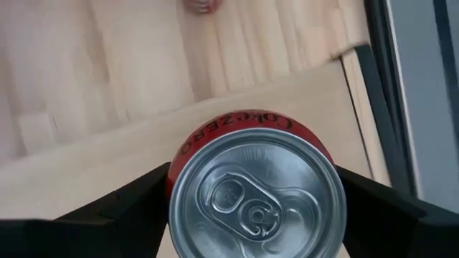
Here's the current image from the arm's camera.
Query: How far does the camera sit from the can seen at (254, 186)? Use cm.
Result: Approximately 7.5 cm.
